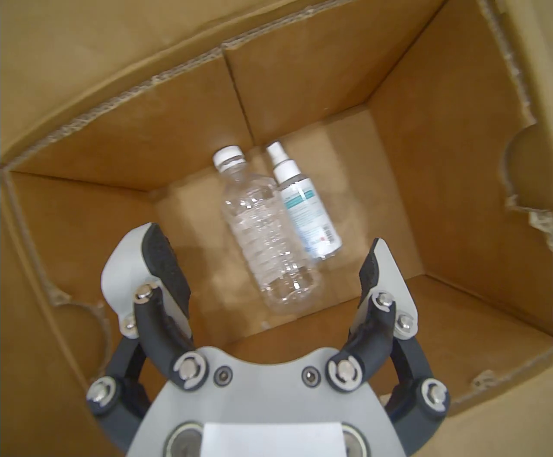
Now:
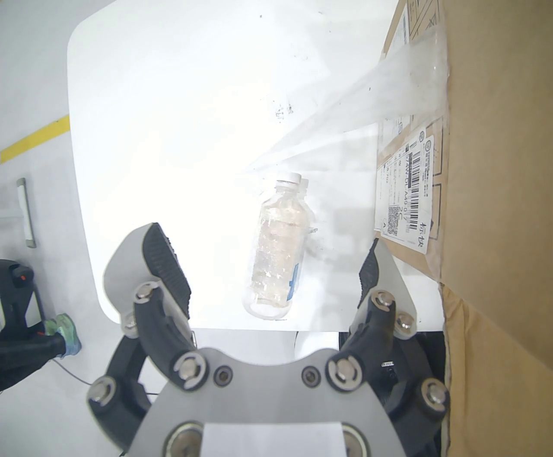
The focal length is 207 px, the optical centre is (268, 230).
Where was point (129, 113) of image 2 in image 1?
out of view
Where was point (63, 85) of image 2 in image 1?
out of view
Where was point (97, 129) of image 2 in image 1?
out of view
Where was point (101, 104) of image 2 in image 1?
out of view
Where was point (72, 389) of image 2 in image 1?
out of view
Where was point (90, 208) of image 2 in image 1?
out of view
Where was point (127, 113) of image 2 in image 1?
out of view
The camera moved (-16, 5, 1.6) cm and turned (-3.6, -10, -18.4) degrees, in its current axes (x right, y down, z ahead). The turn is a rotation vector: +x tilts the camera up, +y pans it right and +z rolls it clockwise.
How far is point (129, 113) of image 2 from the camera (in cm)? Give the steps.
In image 1: out of view, so can't triangulate
Depth: about 33.2 cm
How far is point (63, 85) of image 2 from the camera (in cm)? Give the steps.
In image 1: out of view, so can't triangulate
Depth: about 107.1 cm
